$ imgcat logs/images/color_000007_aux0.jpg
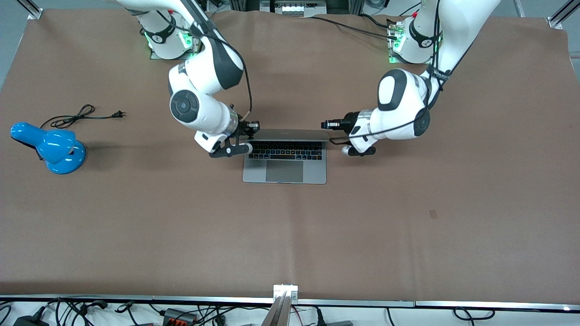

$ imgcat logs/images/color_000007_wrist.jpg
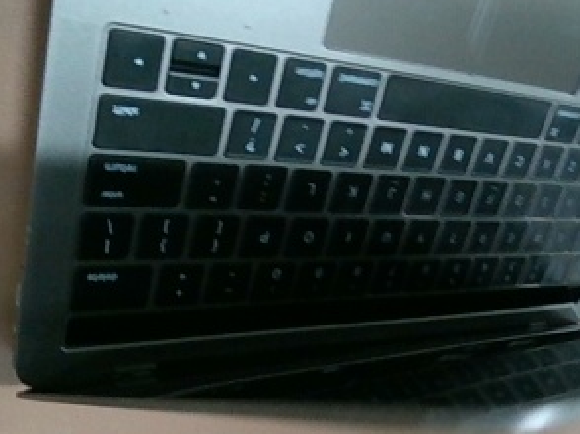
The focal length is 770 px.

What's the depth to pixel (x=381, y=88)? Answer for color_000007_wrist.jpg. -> Maybe 27.2 cm.
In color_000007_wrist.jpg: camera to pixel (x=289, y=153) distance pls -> That's 26.4 cm.
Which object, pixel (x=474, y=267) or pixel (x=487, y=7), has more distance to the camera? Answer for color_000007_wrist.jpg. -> It would be pixel (x=474, y=267).
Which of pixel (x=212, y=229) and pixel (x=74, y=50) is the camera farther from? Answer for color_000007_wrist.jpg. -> The farther one is pixel (x=212, y=229).
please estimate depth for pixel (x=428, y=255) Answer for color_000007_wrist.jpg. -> 32.4 cm or so.
